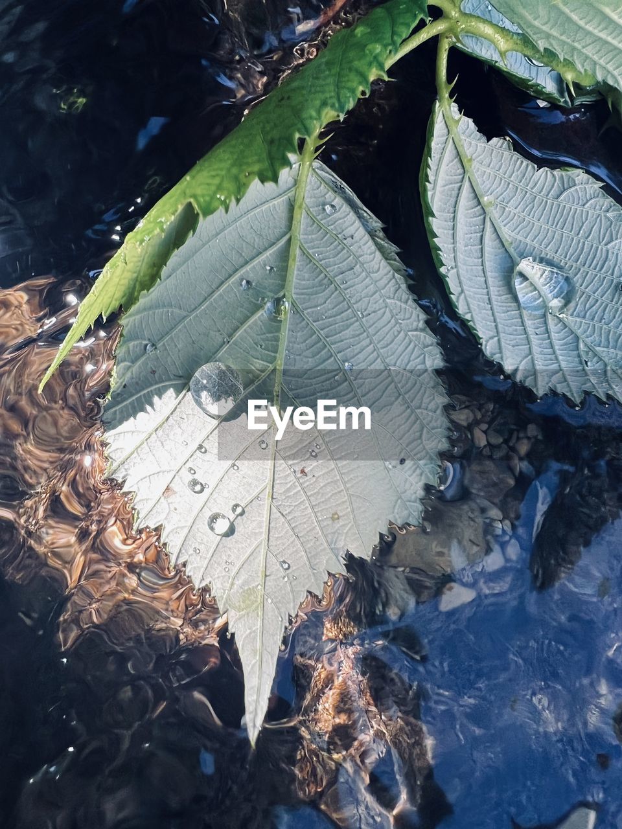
### Please report the distance between the lens and the green leaf at (287, 351).
I'd say 5.6 inches.

### Please report the distance between the lens and point (508, 629).
I'd say 6.3 inches.

### Please report the distance between the lens and point (400, 483).
I'd say 5.8 inches.

